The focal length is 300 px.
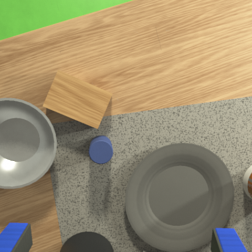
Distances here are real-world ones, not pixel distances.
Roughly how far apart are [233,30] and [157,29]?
0.366ft

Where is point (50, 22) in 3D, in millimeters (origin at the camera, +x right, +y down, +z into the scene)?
(-294, -406, 1202)

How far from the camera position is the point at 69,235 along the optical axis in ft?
1.437

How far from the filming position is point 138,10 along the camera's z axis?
0.416m

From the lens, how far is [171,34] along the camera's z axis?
1.386 feet

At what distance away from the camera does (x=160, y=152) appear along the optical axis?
1.389 ft

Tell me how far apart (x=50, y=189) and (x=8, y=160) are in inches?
2.72

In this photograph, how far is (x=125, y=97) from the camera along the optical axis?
426 millimetres

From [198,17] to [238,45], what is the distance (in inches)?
2.80

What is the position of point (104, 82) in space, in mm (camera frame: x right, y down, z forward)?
(-29, -60, 421)

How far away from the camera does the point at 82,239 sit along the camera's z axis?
417mm

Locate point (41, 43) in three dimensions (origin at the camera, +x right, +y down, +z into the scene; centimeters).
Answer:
(-11.2, -11.0, 41.0)

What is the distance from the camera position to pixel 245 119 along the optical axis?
1.455ft

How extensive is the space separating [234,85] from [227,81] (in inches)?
0.48

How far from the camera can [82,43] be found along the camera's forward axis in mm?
414

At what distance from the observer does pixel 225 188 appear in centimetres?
43.8
